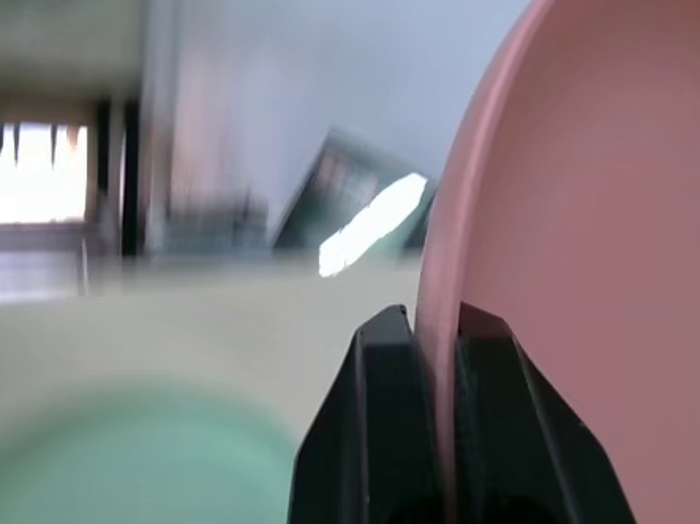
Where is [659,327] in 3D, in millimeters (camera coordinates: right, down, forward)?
(75, 16, 149)

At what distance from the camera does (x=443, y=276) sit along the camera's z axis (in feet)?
0.257

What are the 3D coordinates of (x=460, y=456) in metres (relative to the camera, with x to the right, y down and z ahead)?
(0.012, 0.022, 0.068)

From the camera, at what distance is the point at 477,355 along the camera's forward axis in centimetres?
7.3

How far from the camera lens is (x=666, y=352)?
0.150 metres

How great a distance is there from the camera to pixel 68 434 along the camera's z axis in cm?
37.8

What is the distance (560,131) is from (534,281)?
31 millimetres

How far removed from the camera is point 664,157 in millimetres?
150

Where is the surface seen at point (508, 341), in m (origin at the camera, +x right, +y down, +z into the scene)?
(0.019, 0.010, 0.075)

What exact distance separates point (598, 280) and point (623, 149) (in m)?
0.031

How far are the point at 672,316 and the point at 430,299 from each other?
0.333 ft

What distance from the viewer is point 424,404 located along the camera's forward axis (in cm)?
6.8

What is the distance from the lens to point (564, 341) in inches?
5.00

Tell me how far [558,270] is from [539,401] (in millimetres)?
64

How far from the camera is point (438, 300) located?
7.8cm

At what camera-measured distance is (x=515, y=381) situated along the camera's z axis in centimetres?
7.0
